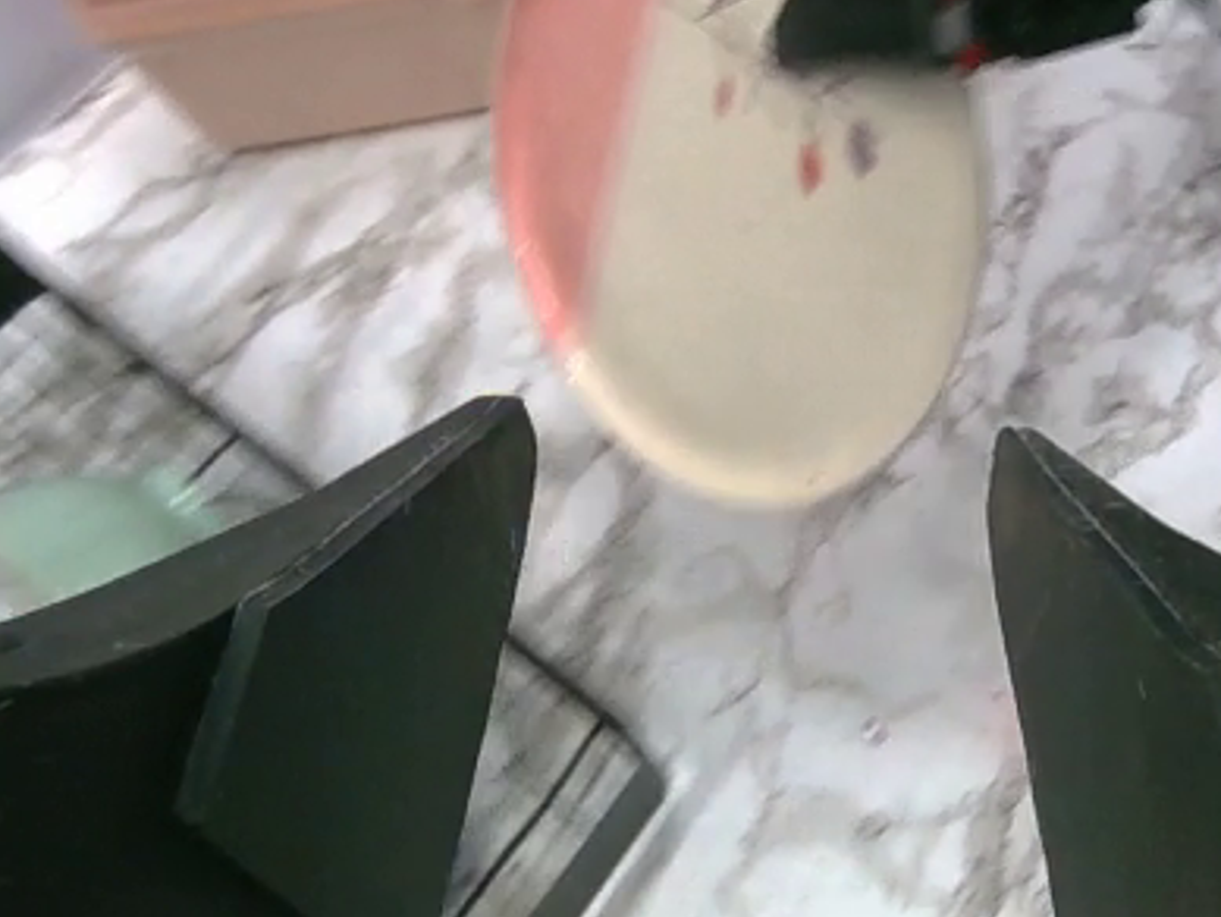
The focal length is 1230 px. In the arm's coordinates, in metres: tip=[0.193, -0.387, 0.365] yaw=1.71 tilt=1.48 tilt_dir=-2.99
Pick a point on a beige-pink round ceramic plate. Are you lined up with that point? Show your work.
Beige-pink round ceramic plate: at (748, 240)
Going straight down, the gripper lands at: (857, 907)
Error right in the image ≈ -0.020 m
Error up in the image ≈ 0.168 m
Image right, in the arm's axes = (cos(yaw), sin(yaw)) = (cos(1.71), sin(1.71)) = (-0.139, 0.990)
Image up, in the arm's axes = (-sin(yaw), cos(yaw)) = (-0.990, -0.139)
Move = error right * image right + error up * image up = -0.020 * (-0.139, 0.990) + 0.168 * (-0.990, -0.139) = (-0.164, -0.043) m
Goal = tip + move = (0.193, -0.387) + (-0.164, -0.043) = (0.029, -0.430) m
Length of the move = sqrt((-0.164)^2 + (-0.043)^2) = 0.170 m
Lined up (within 0.02 m)? 0.170 >= 0.02, so no
